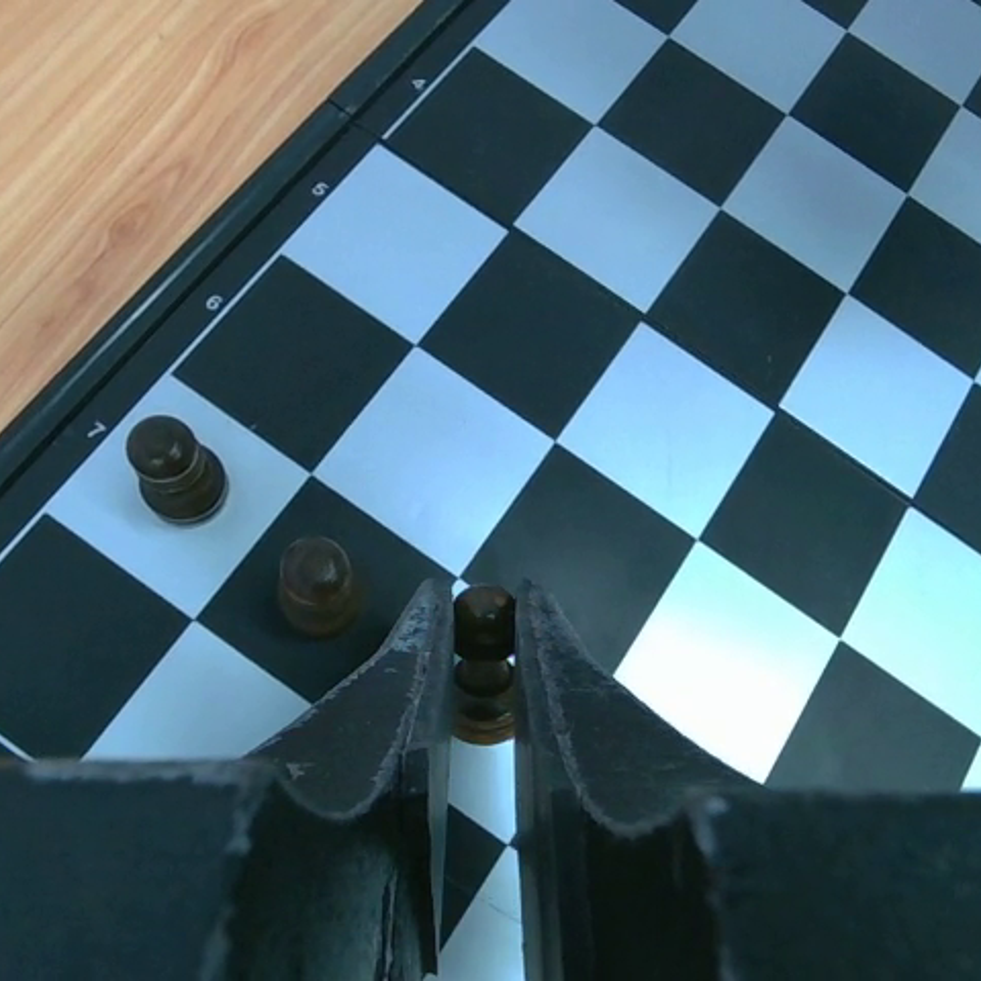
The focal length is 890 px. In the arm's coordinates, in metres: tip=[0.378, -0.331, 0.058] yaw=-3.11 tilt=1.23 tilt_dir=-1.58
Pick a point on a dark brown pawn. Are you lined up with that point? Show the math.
Dark brown pawn: at (182, 479)
Going straight down, the gripper lands at: (476, 628)
Offset right in the image ≈ -0.052 m
Offset up in the image ≈ 0.020 m
Image right, in the arm's axes = (cos(yaw), sin(yaw)) = (cos(-3.11), sin(-3.11)) = (-1.000, -0.032)
Image up, in the arm's axes = (-sin(yaw), cos(yaw)) = (0.032, -1.000)
Move = offset right × image right + offset up × image up = -0.052 × (-1.000, -0.032) + 0.020 × (0.032, -1.000) = (0.053, -0.018) m
Target = tip + move = (0.378, -0.331) + (0.053, -0.018) = (0.431, -0.349) m
Distance to move = √(0.053² + (-0.018)²) = 0.056 m
Lined up (within 0.02 m)? 0.056 ≥ 0.02, so no
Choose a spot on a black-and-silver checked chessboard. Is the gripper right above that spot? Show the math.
Black-and-silver checked chessboard: at (783, 317)
Going straight down, the gripper lands at: (476, 628)
Offset right in the image ≈ 0.068 m
Offset up in the image ≈ 0.074 m
Image right, in the arm's axes = (cos(yaw), sin(yaw)) = (cos(-3.11), sin(-3.11)) = (-1.000, -0.032)
Image up, in the arm's axes = (-sin(yaw), cos(yaw)) = (0.032, -1.000)
Move = offset right × image right + offset up × image up = 0.068 × (-1.000, -0.032) + 0.074 × (0.032, -1.000) = (-0.066, -0.076) m
Target = tip + move = (0.378, -0.331) + (-0.066, -0.076) = (0.312, -0.407) m
Distance to move = √((-0.066)² + (-0.076)²) = 0.101 m
Lined up (within 0.02 m)? 0.101 ≥ 0.02, so no
